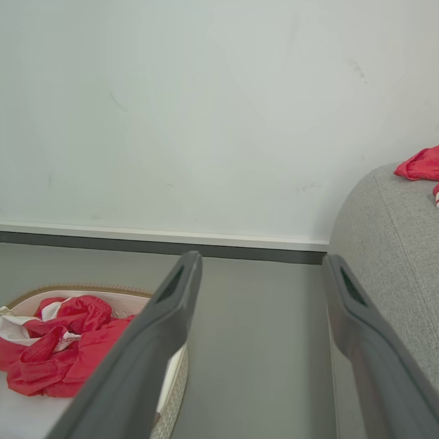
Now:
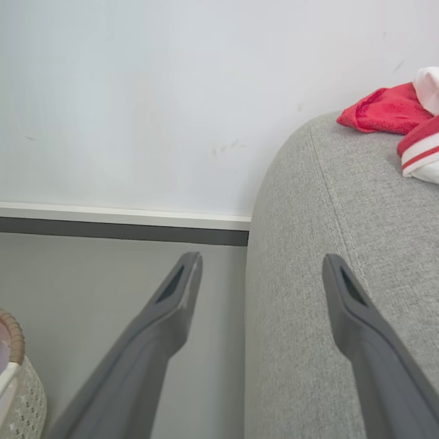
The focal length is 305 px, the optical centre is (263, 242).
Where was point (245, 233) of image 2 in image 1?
[319, 253]
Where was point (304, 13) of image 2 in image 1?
[367, 95]
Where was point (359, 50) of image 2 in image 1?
[408, 115]
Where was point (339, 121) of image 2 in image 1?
[395, 173]
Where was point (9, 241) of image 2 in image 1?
[144, 259]
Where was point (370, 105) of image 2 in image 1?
[416, 162]
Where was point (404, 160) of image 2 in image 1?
[437, 198]
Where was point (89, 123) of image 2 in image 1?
[212, 175]
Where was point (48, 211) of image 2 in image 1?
[174, 236]
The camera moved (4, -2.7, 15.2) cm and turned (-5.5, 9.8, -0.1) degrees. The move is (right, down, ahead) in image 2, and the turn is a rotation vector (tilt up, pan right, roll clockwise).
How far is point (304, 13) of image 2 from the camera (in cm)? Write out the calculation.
Match in image 1: (367, 95)
Lens distortion: too large to triangulate
Depth: about 35.1 cm
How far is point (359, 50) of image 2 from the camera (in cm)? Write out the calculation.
Match in image 1: (408, 115)
Lens distortion: small
Without the rotation = (408, 115) rotated by (5.5, -9.8, 0.1) degrees = (353, 89)
Parallax in y = 89 - 50 = 39 px
Pixels from centre = 89 - 242 = -153 px
Depth = (focal length * move down - pixels from centre * move ahead) / parallax = (305 * (-2.7) - (-153) * 15.2) / 39 = (-823.5 - (-2325.6)) / 39 = 1502.1 / 39 = 38.5 cm
